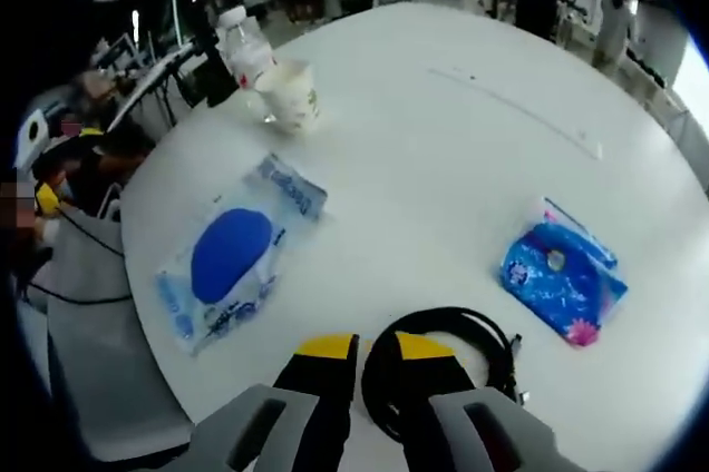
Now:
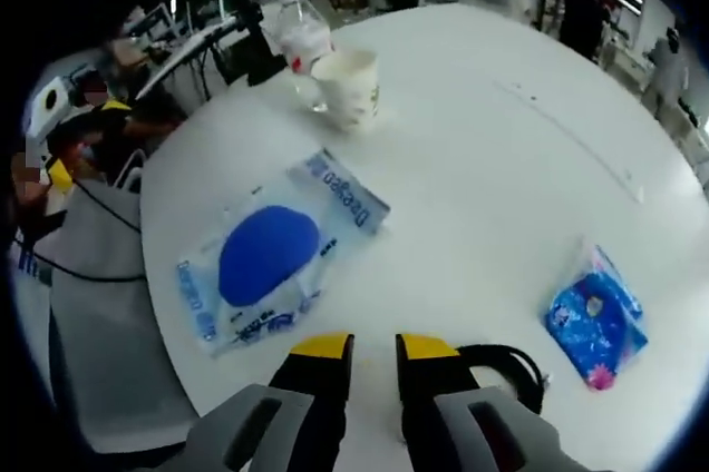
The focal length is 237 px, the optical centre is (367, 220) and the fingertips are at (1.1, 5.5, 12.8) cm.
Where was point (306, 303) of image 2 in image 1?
[264, 289]
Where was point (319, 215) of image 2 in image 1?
[271, 210]
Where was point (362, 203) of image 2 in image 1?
[304, 193]
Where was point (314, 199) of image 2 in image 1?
[266, 198]
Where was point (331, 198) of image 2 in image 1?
[280, 194]
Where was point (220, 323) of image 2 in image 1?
[195, 321]
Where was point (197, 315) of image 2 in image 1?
[176, 317]
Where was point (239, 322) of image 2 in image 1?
[211, 317]
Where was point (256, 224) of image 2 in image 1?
[220, 227]
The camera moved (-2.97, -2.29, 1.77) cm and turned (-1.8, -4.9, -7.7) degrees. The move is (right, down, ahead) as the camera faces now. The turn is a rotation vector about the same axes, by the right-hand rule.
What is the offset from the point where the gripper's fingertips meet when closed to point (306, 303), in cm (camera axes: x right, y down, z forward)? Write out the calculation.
Match in image 1: (264, 289)
Lens distortion: small
Corrected for the turn = (264, 289) rotated by (1.8, 4.9, 7.7) degrees = (281, 266)
Parallax in y = 266 - 303 = -37 px
Pixels from centre = 266 - 220 = 46 px
Depth = (focal length * move down - pixels from centre * move ahead) / parallax = (237 * (-2.29) - 46 * 1.77) / (-37) = (-542.73 - 81.42) / (-37) = -624.15 / (-37) = 16.9 cm
Right of the camera ≈ -4.7 cm
Down from the camera ≈ 6.4 cm
Offset = (right, down, depth) - fingertips = (-4.7, 6.4, 16.9) - (1.1, 5.5, 12.8) = (-5.8, 0.9, 4.1) cm
Between the fingers? no
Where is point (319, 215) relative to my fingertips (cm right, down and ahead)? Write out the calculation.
Match in image 1: (271, 210)
Lens distortion: too large to triangulate
Depth ≈ 20.2 cm
Right of the camera = (x - centre x) * depth / focal length = (319 - 367) * 20.2 / 237 = -4.1 cm
Down from the camera = (y - centre y) * depth / focal length = (215 - 220) * 20.2 / 237 = -0.4 cm
Offset = (right, down, depth) - fingertips = (-4.1, -0.4, 20.2) - (1.1, 5.5, 12.8) = (-5.2, -5.9, 7.4) cm
Between the fingers? no
